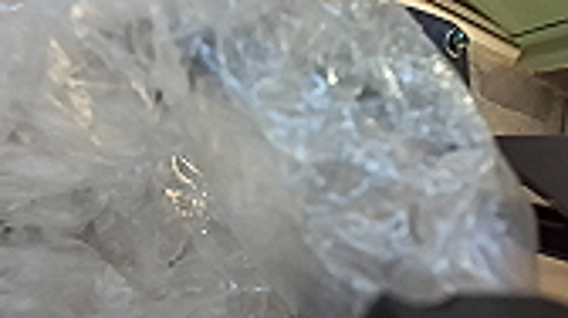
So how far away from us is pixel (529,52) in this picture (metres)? about 1.128m
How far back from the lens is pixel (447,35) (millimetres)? about 584mm
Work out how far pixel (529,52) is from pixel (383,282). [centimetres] about 142.4cm
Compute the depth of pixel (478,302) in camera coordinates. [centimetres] about 6.4cm
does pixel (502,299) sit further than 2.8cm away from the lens yes
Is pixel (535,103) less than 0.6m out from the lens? no
